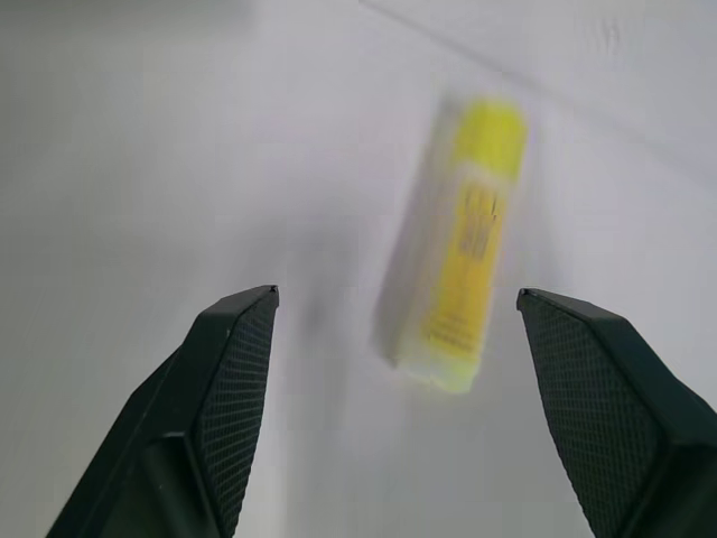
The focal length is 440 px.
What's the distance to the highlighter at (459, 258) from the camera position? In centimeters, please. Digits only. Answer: 16.7
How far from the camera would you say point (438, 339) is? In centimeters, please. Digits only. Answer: 15.2
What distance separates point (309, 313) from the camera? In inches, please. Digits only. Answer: 6.0
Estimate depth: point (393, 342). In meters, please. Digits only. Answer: 0.158
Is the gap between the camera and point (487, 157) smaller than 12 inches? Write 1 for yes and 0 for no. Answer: 1
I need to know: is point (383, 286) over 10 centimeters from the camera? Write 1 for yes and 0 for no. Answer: 1
